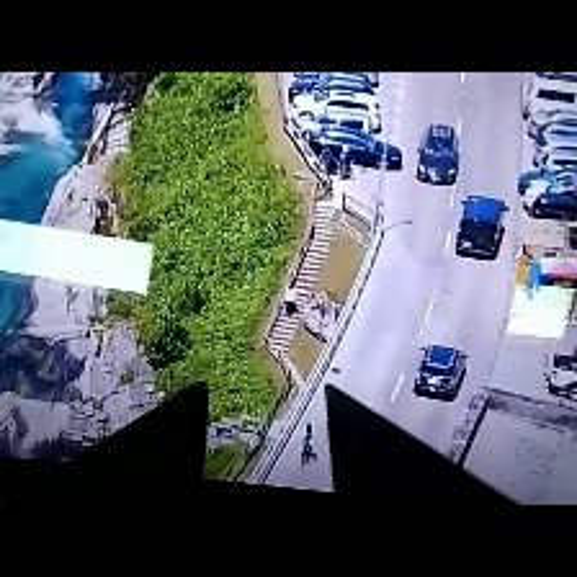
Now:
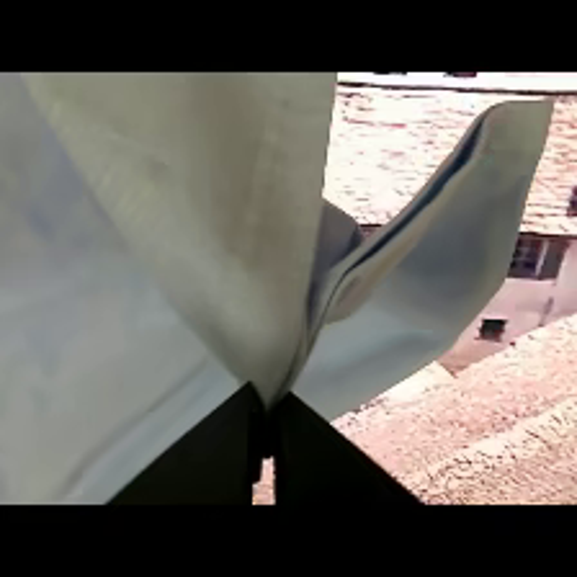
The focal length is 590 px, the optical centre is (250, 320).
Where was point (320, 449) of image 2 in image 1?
on the gripper
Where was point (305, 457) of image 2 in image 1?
on the gripper
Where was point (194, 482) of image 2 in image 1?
on the gripper
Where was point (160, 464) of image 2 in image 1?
on the gripper
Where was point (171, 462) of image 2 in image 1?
on the gripper
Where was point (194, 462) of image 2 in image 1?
on the gripper
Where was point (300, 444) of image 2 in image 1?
on the gripper
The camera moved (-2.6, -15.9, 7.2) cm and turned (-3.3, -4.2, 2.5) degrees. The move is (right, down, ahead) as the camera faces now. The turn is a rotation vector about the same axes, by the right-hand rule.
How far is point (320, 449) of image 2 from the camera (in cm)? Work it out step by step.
Match in image 1: it moves with the camera, so can't triangulate
Depth by eye ~ 12.0 cm
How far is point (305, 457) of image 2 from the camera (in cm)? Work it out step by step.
Match in image 1: it moves with the camera, so can't triangulate
Depth by eye ~ 11.6 cm
